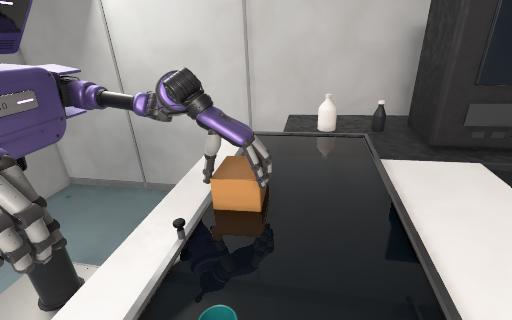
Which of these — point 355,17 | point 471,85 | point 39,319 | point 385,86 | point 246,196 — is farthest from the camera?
point 385,86

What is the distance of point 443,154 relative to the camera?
1273mm

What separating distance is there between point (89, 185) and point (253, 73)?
2.283m

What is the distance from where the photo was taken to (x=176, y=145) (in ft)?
8.538

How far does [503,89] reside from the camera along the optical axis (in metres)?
1.161

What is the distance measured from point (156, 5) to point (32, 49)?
1.359 metres

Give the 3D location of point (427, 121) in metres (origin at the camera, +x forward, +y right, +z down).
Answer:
(1.350, 0.865, -0.194)

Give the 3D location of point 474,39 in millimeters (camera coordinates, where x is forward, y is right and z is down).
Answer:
(1109, 905, -499)

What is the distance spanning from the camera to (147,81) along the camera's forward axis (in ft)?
7.824

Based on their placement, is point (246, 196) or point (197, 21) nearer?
point (246, 196)

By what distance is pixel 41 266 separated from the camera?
3.967ft

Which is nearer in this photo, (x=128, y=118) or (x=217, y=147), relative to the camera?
(x=217, y=147)

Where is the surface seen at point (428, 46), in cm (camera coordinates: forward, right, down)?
(137.7, 88.8, -58.4)

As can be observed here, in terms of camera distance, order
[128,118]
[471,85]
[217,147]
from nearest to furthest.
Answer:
1. [217,147]
2. [471,85]
3. [128,118]

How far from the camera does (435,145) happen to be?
1.316m

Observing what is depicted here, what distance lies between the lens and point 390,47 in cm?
190.3

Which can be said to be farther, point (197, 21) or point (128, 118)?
point (128, 118)

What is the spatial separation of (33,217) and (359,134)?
4.808 ft

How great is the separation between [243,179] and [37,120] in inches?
35.39

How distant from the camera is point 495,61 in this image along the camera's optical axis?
3.660ft

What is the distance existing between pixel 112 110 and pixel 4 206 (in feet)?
8.153

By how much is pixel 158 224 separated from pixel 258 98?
157.9cm

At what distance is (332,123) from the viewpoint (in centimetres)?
161.5
